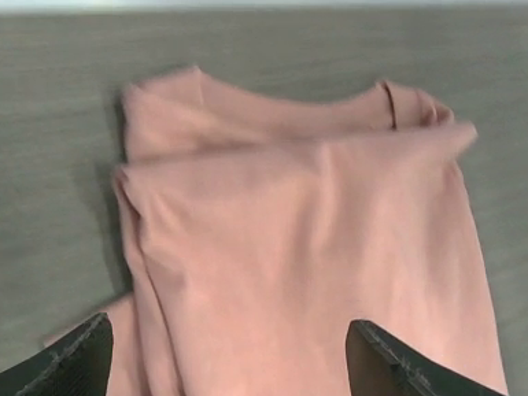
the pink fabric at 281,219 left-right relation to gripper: Right
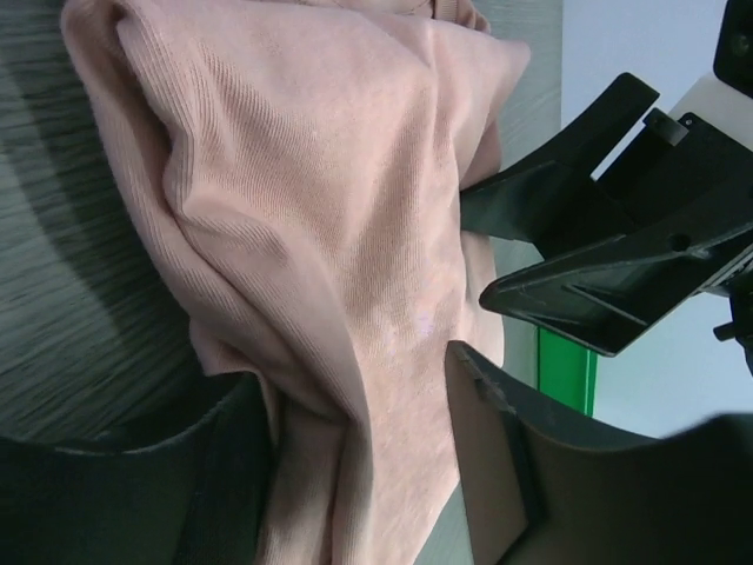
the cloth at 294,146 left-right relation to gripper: Left
